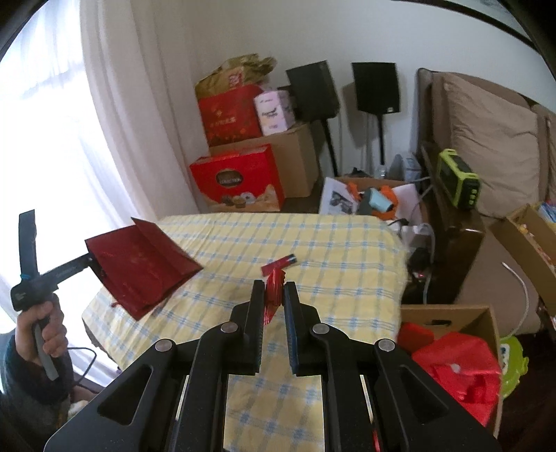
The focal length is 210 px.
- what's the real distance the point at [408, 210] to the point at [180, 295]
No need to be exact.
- Approximately 0.71 metres
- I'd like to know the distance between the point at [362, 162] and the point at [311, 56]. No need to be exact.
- Approximately 0.61 metres
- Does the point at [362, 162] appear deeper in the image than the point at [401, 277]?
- Yes
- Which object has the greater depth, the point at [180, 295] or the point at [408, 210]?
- The point at [408, 210]
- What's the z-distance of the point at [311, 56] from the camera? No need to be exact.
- Approximately 0.75 metres
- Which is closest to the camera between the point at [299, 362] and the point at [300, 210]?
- The point at [299, 362]
